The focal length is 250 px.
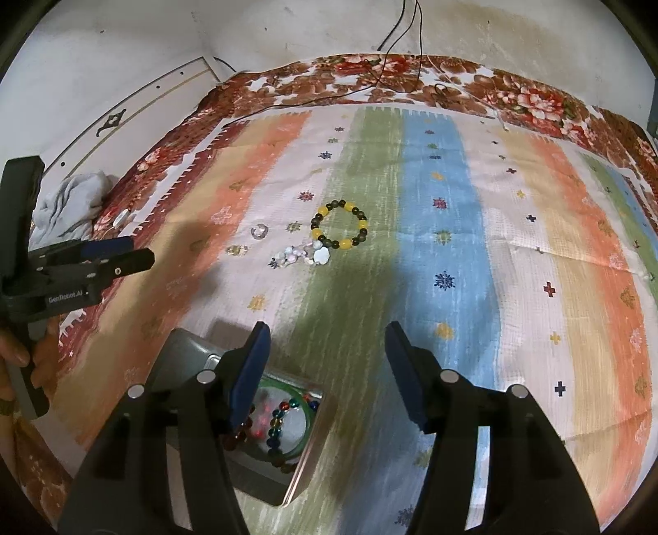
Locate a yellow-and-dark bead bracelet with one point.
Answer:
(340, 225)

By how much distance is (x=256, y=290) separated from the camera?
273 millimetres

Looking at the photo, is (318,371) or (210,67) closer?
(318,371)

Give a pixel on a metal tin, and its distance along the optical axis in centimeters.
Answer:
[185,350], 19.5 centimeters

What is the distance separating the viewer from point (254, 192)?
384mm

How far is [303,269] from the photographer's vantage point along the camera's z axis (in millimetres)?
282

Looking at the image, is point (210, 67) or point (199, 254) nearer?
point (199, 254)

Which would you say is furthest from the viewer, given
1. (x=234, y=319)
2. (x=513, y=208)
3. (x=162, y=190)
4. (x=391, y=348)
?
(x=162, y=190)

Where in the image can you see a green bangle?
[308,415]

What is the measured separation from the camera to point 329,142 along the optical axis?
44.8cm

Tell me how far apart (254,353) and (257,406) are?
0.14 metres

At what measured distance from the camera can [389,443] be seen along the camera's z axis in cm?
16.2

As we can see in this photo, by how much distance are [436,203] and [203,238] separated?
334 mm

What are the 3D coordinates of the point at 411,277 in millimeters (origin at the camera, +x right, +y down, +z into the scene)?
(86, 12, 256)

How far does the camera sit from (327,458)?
0.539 feet

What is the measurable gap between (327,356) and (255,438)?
10.4 centimetres

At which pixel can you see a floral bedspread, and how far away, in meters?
(411, 70), 0.636 meters

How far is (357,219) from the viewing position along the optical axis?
0.32 meters

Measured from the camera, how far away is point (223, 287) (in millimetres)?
282

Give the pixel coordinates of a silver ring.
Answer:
(260,231)

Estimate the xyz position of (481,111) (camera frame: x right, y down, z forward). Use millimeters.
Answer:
(409, -415, 491)

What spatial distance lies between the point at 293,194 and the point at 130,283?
0.30 meters
